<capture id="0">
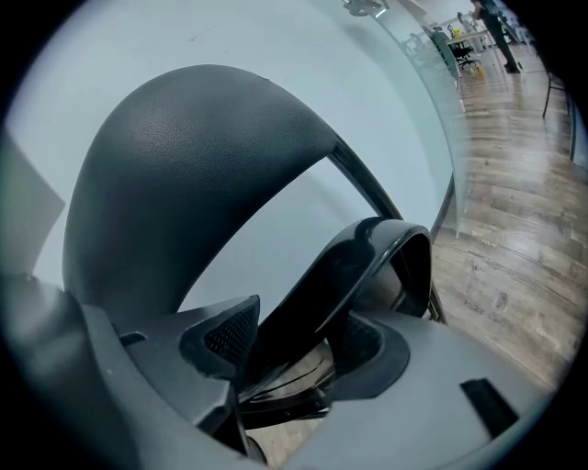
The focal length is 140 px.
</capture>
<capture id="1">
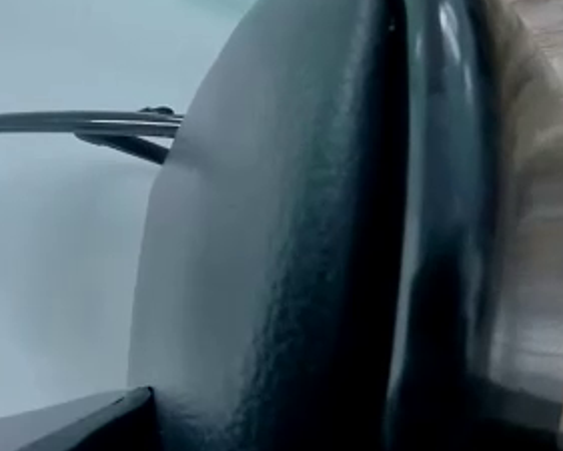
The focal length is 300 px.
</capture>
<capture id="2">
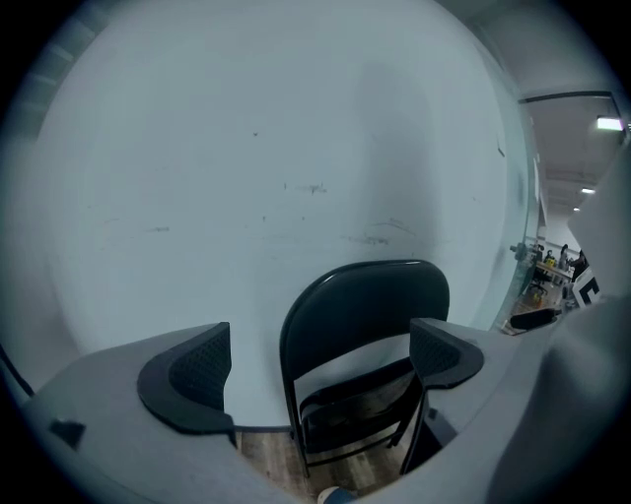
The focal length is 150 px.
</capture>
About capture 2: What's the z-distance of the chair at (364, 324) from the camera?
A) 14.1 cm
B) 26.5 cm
B) 26.5 cm
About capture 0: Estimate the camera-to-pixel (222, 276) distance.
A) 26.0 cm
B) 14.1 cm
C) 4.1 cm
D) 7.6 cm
A) 26.0 cm
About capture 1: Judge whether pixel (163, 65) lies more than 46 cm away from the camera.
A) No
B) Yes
B) Yes
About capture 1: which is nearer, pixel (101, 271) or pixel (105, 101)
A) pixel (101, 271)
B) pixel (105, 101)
A) pixel (101, 271)
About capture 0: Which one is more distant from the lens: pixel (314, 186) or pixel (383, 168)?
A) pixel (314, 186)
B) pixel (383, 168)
B) pixel (383, 168)
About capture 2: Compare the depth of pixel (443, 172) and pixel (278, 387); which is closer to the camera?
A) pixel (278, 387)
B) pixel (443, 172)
B) pixel (443, 172)
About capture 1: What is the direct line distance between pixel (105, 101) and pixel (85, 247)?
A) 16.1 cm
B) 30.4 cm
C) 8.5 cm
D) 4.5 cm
B) 30.4 cm
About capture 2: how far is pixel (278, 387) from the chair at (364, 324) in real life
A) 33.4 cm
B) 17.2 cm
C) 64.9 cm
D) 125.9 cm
A) 33.4 cm
